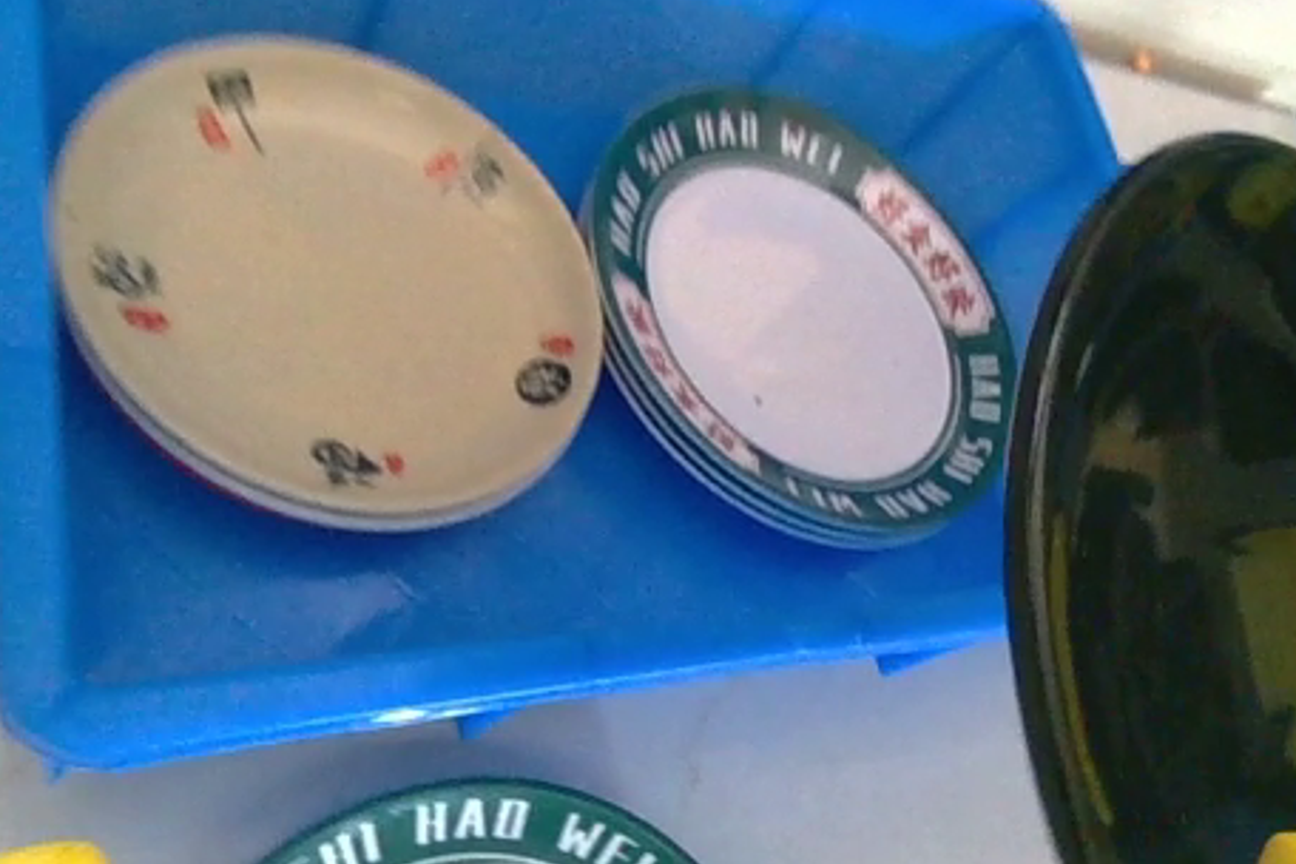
Width of the cream plate at (325, 271) please. (Unit: inches) Round it. Return JSON. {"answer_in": 6}
Which of the green-lettered plate at (797, 314) and the cream plate at (325, 271) is at the greater distance from the camera? Return JSON. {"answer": "green-lettered plate"}
